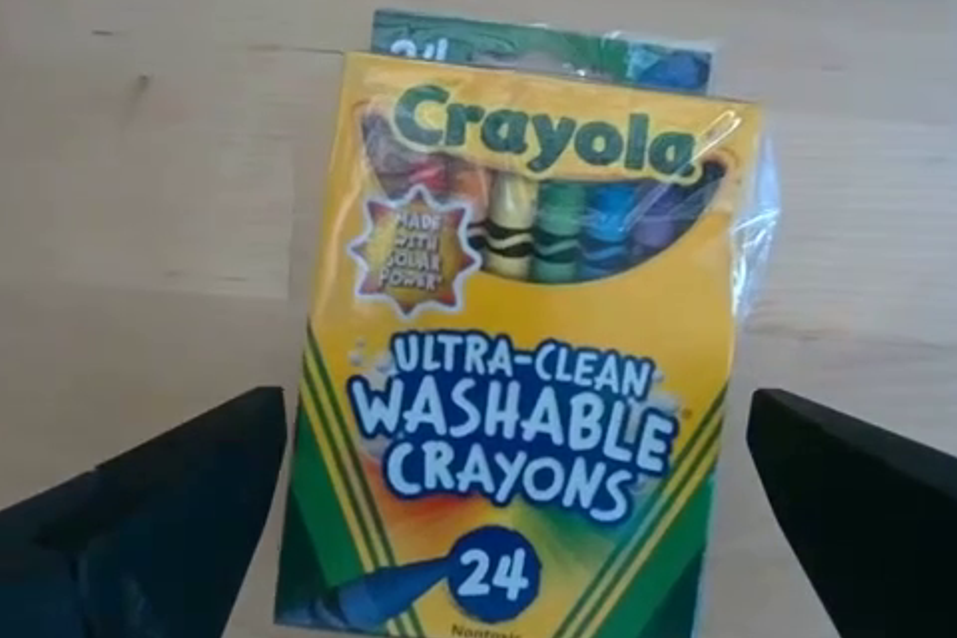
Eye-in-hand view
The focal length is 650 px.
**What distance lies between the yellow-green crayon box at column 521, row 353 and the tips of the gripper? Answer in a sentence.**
Right now, the yellow-green crayon box at column 521, row 353 is 0.4 in from the gripper tips.

